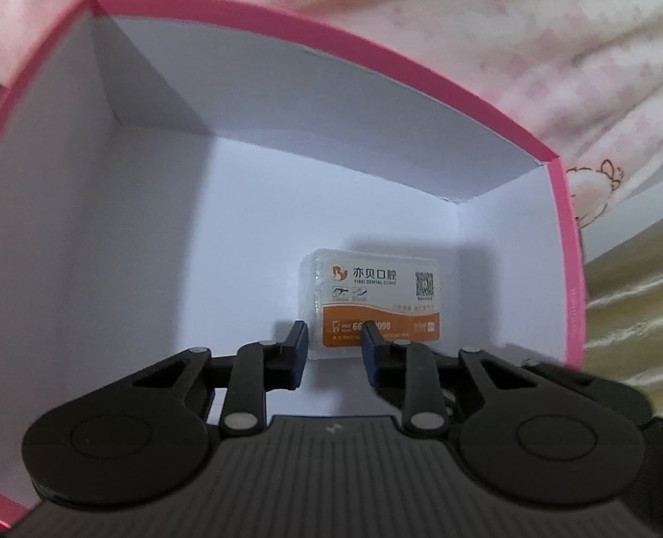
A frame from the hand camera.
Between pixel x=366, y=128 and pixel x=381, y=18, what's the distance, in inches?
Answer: 2.7 in
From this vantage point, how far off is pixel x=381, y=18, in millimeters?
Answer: 124 mm
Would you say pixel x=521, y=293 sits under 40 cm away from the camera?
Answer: yes
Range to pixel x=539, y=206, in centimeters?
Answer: 18.5 cm
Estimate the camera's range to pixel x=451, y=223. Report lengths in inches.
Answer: 10.0 in
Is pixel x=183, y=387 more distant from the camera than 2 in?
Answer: yes
